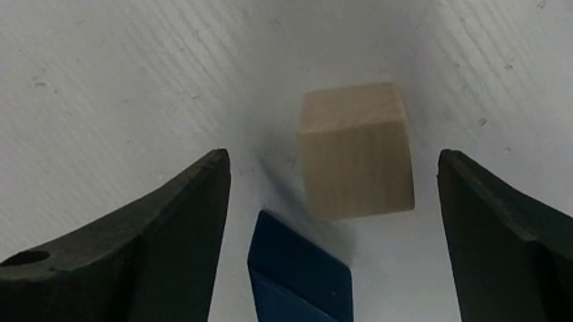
Question: Please work out how wide the beige wooden cube at pixel (353, 128) is.
Answer: 27mm

Question: In three-dimensional space, how far apart are the blue block at pixel (300, 284) and the beige wooden cube at pixel (353, 128)?
Answer: 59mm

Question: which of the beige wooden cube at pixel (353, 128) and the blue block at pixel (300, 284) does the camera see from farther away
Answer: the blue block

